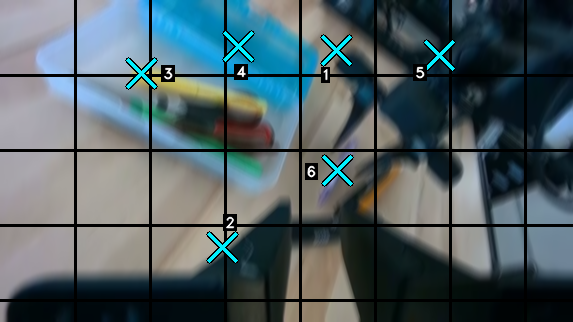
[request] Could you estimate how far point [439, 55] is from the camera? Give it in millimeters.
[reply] 284
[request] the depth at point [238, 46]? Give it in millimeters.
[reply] 413
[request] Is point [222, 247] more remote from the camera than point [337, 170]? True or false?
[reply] False
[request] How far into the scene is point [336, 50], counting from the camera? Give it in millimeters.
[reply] 560
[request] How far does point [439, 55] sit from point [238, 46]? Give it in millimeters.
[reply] 262
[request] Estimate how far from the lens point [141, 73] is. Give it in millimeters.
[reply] 281
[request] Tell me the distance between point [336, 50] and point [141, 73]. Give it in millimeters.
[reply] 388
